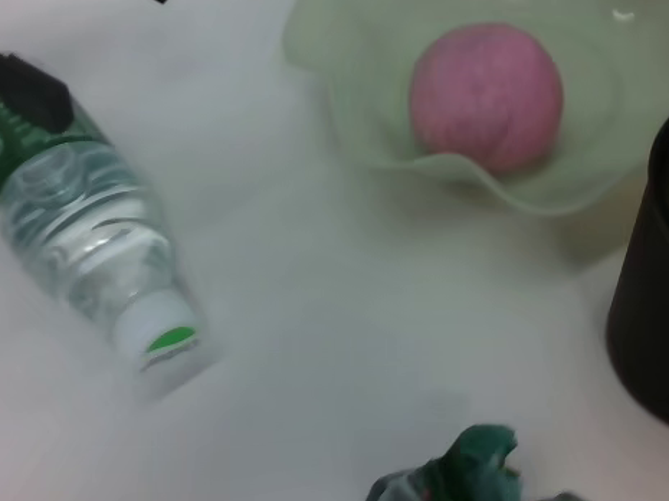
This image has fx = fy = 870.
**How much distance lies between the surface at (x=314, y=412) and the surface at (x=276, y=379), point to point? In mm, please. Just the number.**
21

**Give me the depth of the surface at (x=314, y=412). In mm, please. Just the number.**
339

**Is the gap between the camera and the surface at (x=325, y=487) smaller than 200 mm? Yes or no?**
No

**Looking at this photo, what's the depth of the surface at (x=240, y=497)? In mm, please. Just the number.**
323

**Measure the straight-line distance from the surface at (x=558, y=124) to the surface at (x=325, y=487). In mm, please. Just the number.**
179

